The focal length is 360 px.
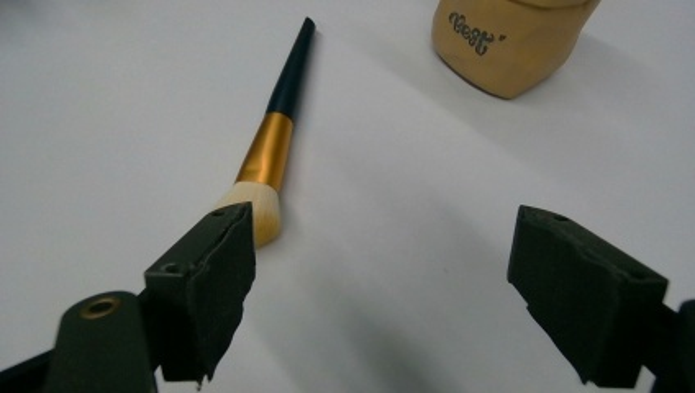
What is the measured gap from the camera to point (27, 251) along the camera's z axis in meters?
0.175

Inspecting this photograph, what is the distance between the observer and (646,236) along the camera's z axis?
166 mm

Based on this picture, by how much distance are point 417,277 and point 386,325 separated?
25 mm

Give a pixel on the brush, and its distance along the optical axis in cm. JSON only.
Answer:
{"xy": [274, 140], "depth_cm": 18.5}

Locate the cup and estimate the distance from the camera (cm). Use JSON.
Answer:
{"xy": [508, 41], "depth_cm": 18.5}

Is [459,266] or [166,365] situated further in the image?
[459,266]

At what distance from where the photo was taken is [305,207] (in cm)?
18.0

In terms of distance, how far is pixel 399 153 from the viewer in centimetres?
19.5

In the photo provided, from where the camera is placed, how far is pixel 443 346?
0.144 meters

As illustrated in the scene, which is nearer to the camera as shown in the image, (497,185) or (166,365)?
(166,365)

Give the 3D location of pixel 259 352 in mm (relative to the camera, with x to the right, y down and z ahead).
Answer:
(-36, 65, 146)

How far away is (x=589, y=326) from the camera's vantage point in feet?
0.230

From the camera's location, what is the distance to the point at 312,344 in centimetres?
14.7

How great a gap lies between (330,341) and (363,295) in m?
0.023

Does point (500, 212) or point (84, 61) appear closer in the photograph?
point (500, 212)

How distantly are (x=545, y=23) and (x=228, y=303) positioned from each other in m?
0.190

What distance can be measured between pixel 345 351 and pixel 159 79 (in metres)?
0.207

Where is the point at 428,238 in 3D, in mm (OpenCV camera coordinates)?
(39, 20, 169)

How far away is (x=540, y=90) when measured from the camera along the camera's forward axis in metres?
0.218
